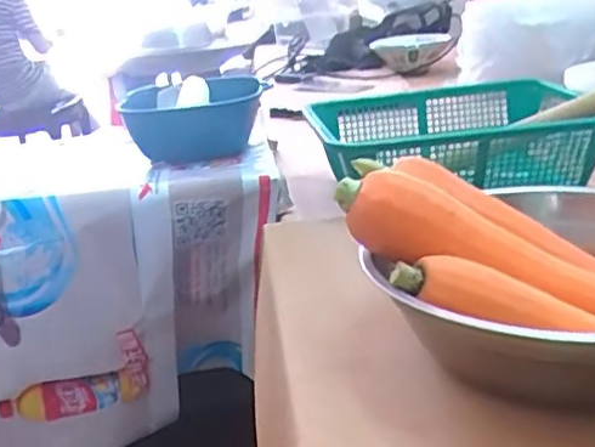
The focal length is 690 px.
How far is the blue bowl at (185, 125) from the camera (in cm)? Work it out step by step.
Edges: (118, 106), (269, 87)
Physical size ≈ 23.5 cm
Size in pixels = √((269 − 118)² + (106 − 87)²) = 152 px
Distance = focal length × physical size / size in pixels = 690 × 23.5 / 152 = 106.7 cm
